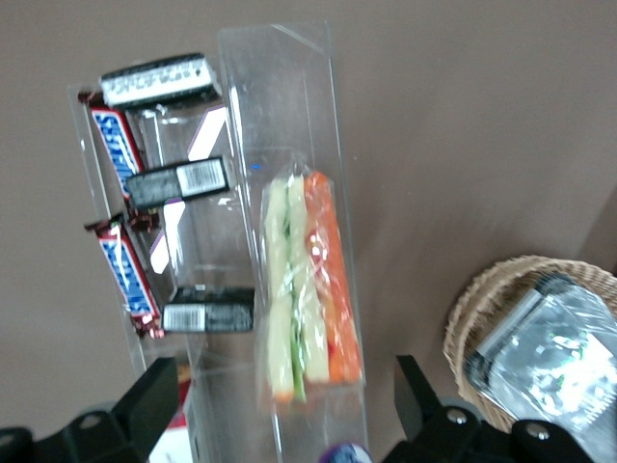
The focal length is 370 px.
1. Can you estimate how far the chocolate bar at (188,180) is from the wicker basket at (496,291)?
35.1 cm
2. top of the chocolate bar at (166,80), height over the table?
14.0 cm
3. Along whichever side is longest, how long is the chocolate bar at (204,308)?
7.0 cm
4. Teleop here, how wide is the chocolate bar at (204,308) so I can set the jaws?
4.1 cm
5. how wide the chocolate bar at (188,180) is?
2.7 cm
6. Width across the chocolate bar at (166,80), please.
2.8 cm
